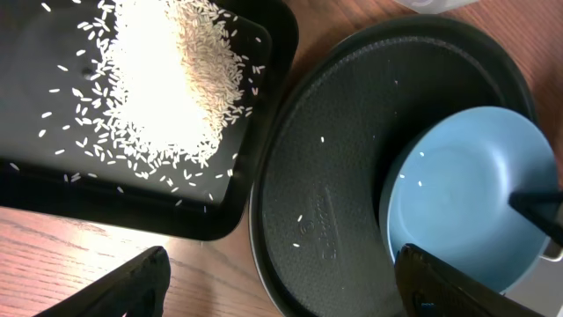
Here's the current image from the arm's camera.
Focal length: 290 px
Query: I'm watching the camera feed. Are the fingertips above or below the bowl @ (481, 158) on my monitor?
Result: below
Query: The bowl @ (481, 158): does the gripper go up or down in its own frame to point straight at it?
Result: down
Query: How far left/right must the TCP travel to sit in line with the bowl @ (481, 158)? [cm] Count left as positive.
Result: -23.1
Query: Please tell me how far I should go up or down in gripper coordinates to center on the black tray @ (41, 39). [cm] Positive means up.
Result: 6.0
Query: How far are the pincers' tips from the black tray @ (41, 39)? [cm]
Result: 22.8
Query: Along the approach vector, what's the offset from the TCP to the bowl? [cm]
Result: 22.7
